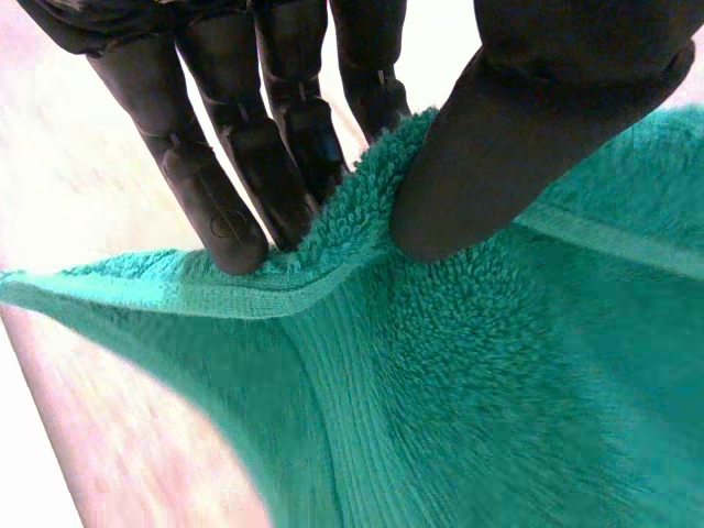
In this picture, how far from the camera is point (213,476)?
53.3 centimeters
How far do you reckon point (213,476) is from point (193,462)?
3.2 centimeters
Give me the depth of point (63,446).
56.7 centimeters
how about point (138,512), is it farther than 29 centimeters from the camera
Write 1 for yes and 0 for no.
1
Where along the depth axis is point (193,462), counting from the camera?
53.8 centimeters
